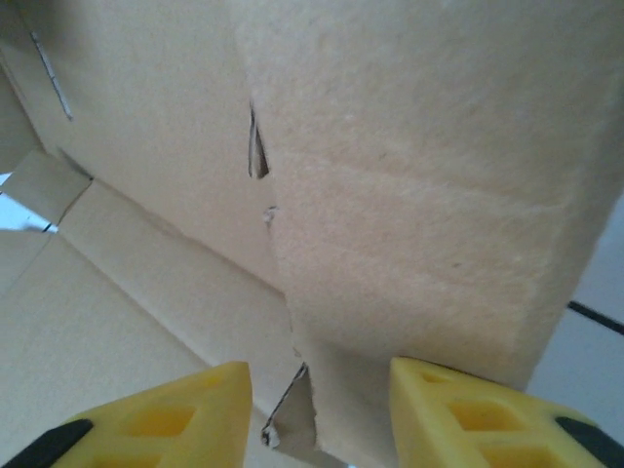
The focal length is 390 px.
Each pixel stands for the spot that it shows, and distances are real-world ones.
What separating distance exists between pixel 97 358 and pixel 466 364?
221mm

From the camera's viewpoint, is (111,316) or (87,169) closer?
(111,316)

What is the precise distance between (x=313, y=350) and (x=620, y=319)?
12.1cm

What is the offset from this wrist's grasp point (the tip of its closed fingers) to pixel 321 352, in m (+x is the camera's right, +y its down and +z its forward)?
(0.001, -0.002, 0.015)

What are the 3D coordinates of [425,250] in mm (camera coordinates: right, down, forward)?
(21, 2, 71)

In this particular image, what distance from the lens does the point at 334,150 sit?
7.0cm

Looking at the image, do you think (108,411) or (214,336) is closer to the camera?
(108,411)

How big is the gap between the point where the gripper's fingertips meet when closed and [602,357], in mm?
115

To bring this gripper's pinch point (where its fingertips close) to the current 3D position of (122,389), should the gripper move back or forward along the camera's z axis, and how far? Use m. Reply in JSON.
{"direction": "forward", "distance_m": 0.117}

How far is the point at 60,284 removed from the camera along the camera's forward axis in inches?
10.51

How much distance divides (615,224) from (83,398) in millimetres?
280

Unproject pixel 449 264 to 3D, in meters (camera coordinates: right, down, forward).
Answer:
(0.025, 0.005, 0.070)

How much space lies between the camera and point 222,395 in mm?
72

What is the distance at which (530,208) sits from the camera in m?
0.057

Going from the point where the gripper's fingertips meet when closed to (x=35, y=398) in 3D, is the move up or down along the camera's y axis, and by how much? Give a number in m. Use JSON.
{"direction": "down", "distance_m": 0.062}

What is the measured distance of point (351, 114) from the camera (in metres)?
0.064

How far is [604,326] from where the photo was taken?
0.144m

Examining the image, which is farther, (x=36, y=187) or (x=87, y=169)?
(x=36, y=187)

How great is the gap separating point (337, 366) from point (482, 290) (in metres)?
0.052

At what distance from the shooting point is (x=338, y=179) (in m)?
0.073

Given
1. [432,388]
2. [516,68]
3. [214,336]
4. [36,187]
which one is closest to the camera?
[516,68]

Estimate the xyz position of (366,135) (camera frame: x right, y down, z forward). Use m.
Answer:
(0.009, -0.017, 0.065)

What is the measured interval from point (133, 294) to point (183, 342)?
5.5cm

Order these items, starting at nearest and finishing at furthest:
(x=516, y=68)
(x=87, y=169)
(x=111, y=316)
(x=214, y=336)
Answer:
(x=516, y=68), (x=214, y=336), (x=111, y=316), (x=87, y=169)

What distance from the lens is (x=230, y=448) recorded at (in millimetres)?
74

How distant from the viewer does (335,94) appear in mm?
64
